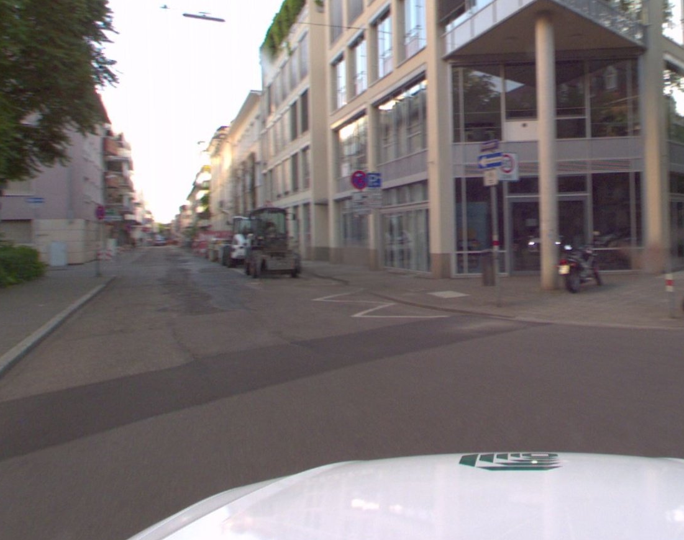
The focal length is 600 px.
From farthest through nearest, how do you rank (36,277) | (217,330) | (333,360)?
(36,277), (217,330), (333,360)

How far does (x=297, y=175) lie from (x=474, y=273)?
23564 mm

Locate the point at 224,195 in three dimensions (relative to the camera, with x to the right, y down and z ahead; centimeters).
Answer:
(-1433, -987, 8579)

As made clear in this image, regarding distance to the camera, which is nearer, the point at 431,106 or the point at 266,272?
the point at 431,106

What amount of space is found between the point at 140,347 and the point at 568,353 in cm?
625

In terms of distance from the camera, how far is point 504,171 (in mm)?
11793

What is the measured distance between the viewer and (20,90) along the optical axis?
24.5m

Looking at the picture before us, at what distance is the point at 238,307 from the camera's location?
558 inches

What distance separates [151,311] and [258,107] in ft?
137

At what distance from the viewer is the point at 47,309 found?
16382 mm

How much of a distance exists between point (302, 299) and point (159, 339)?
16.7ft

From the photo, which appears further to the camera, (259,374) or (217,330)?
(217,330)

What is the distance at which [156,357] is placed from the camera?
893 centimetres

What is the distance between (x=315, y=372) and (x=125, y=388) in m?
1.99

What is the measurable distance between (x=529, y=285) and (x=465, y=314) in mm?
4448

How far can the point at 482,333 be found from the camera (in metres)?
8.94

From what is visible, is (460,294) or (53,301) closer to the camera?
(460,294)

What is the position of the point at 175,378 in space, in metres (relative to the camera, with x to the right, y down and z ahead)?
(-1.72, 1.17, 7.57)

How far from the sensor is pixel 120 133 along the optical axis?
5955cm

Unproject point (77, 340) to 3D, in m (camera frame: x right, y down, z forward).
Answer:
(-4.12, 1.10, 11.58)

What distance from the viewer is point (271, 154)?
4807 cm

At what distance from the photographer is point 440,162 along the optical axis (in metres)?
17.8

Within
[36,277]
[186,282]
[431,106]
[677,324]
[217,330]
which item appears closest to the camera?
[677,324]
